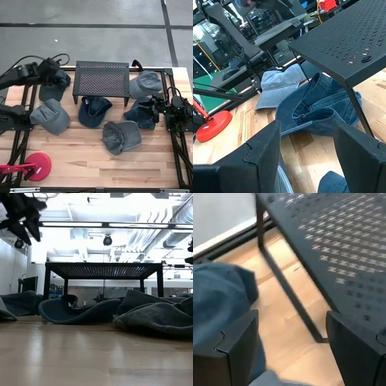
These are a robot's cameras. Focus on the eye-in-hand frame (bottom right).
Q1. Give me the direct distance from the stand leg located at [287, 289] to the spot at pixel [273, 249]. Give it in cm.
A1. 9.6

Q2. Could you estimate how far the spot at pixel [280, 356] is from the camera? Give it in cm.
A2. 32.7

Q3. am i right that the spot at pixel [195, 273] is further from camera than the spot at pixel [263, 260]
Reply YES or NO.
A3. NO

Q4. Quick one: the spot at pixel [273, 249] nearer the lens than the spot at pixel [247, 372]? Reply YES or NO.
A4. NO

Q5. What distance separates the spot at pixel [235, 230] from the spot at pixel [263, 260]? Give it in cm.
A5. 9.3

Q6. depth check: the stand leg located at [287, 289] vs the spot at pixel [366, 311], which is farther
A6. stand leg located at [287, 289]

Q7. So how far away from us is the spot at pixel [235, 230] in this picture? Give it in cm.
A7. 37.9

